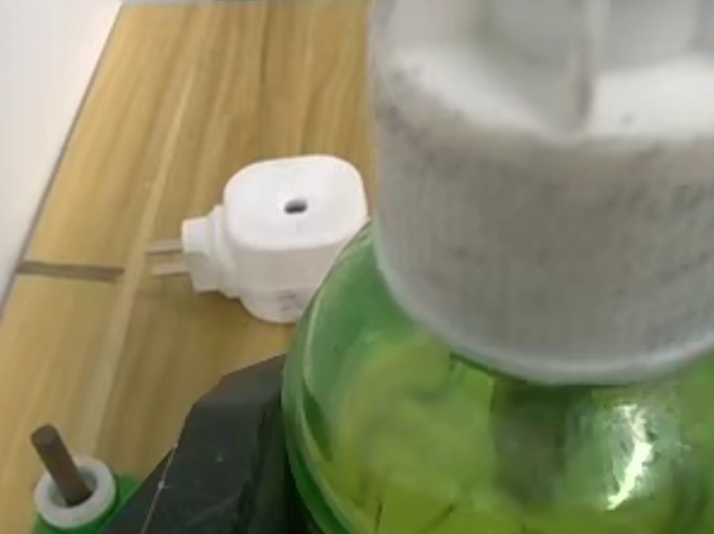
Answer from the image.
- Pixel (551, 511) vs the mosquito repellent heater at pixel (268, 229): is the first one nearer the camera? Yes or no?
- Yes
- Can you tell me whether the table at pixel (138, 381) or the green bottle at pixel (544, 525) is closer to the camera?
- The green bottle
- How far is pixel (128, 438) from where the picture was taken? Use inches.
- 13.7 in
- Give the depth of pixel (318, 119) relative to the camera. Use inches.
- 18.6 in
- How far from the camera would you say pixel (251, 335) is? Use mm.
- 375 mm
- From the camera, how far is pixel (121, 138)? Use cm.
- 48.5 cm
